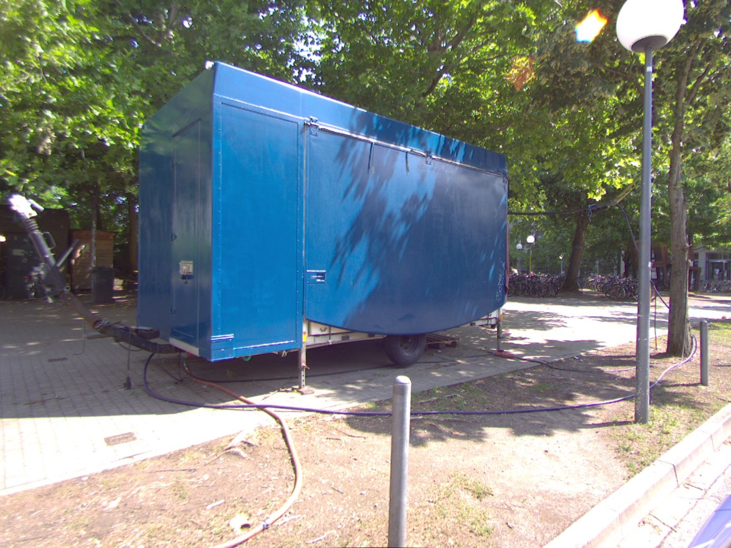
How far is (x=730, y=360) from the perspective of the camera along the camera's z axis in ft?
22.7

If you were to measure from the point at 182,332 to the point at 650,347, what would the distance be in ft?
25.3

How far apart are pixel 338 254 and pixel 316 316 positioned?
27.0 inches

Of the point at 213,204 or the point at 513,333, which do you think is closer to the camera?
the point at 213,204

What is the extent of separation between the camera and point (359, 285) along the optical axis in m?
5.04

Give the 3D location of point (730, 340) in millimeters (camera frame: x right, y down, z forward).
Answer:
(7422, 1304, 9009)

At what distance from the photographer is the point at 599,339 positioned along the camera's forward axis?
337 inches

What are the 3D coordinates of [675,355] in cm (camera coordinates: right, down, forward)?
(487, 124, 700)

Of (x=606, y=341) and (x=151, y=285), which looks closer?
(x=151, y=285)

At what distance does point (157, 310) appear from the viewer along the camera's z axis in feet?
17.5

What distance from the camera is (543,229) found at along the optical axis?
4679cm

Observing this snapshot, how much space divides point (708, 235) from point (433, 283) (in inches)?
1297

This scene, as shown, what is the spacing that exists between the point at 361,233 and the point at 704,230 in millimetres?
33981

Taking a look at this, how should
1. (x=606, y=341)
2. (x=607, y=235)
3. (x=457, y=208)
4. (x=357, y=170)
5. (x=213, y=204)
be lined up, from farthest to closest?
1. (x=607, y=235)
2. (x=606, y=341)
3. (x=457, y=208)
4. (x=357, y=170)
5. (x=213, y=204)

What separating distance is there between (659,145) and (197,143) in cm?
664

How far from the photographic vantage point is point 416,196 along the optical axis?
5.63 metres

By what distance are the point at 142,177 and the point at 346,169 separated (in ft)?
9.11

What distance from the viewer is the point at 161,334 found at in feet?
16.8

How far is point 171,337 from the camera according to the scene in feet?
16.0

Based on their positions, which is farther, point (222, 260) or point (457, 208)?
point (457, 208)

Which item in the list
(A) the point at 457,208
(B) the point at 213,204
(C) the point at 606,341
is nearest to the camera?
(B) the point at 213,204

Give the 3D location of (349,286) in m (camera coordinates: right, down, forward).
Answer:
(-0.17, 0.13, 5.00)

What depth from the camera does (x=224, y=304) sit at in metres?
4.11
